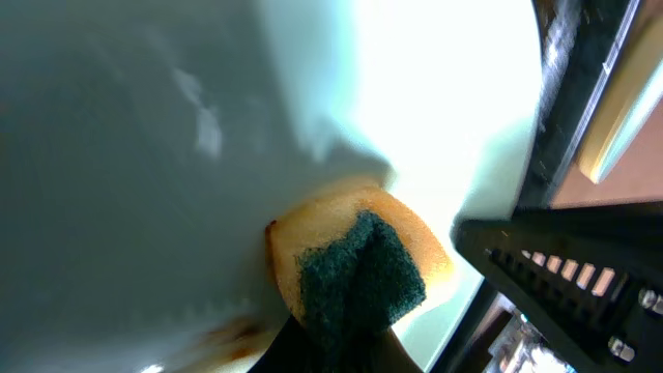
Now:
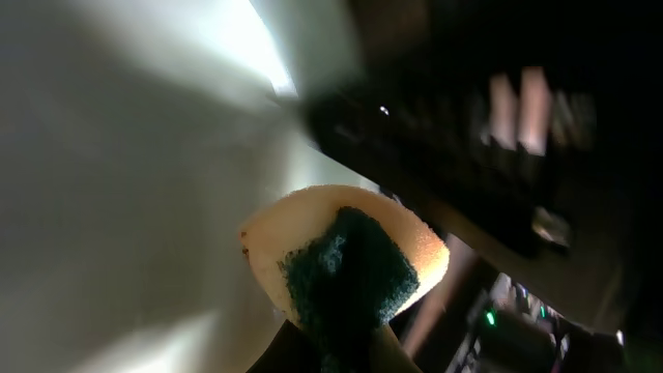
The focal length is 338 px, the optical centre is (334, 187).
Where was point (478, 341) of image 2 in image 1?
out of view
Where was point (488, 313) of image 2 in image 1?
out of view
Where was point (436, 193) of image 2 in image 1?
[545, 314]
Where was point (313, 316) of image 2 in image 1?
on the gripper
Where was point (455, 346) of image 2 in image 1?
out of view
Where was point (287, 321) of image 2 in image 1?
on the gripper
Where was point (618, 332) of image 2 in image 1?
out of view
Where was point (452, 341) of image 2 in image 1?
out of view
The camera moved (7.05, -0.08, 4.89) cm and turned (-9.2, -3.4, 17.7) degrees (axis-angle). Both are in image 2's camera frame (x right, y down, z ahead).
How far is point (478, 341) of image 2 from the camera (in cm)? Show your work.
Match in image 1: out of view, so can't triangulate
Estimated depth ~ 33.3 cm
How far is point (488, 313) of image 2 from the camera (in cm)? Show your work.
Match in image 1: out of view, so can't triangulate
Estimated depth ~ 33.5 cm
